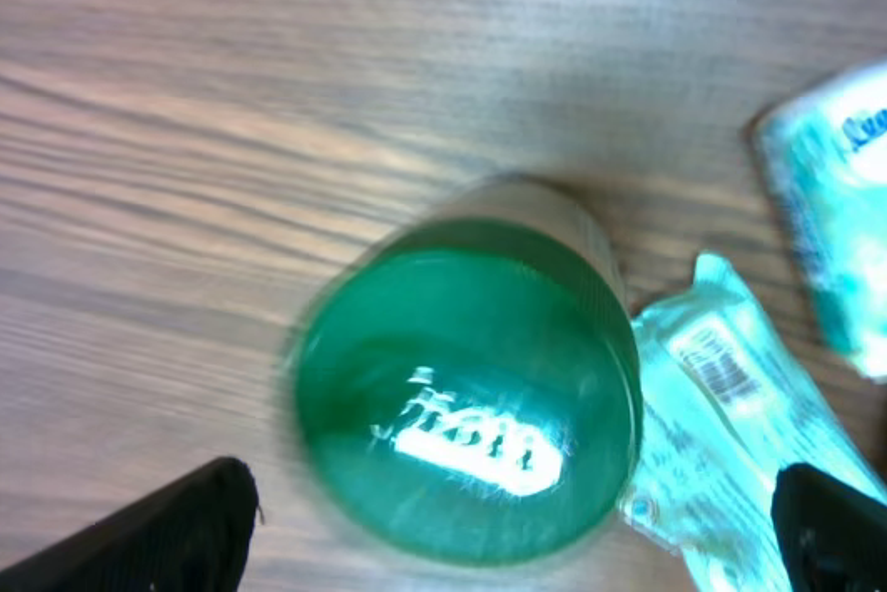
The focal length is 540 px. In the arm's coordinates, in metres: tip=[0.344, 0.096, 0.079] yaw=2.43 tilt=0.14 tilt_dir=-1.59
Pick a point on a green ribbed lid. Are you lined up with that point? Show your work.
Green ribbed lid: at (468, 397)
Spot straight below the gripper: (518, 479)
Gap right in the image ≈ -0.009 m
Gap up in the image ≈ 0.016 m
Image right, in the arm's axes = (cos(yaw), sin(yaw)) = (cos(2.43), sin(2.43)) = (-0.757, 0.653)
Image up, in the arm's axes = (-sin(yaw), cos(yaw)) = (-0.653, -0.757)
Move = gap right × image right + gap up × image up = -0.009 × (-0.757, 0.653) + 0.016 × (-0.653, -0.757) = (-0.004, -0.018) m
New position = tip + move = (0.344, 0.096) + (-0.004, -0.018) = (0.340, 0.078) m
Distance to move = √((-0.004)² + (-0.018)²) = 0.018 m
Lined up (within 0.02 m)? 0.018 < 0.02, so yes
